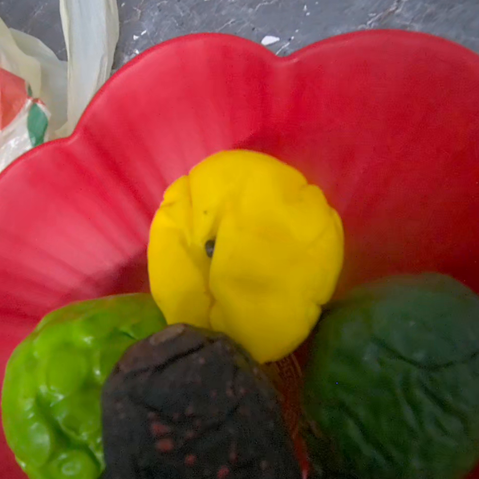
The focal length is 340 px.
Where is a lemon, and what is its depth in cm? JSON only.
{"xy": [244, 251], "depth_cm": 9.1}
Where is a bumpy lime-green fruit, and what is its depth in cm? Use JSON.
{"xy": [55, 394], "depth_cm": 10.2}
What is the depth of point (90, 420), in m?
0.103
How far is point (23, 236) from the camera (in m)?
0.159
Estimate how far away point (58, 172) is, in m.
0.151
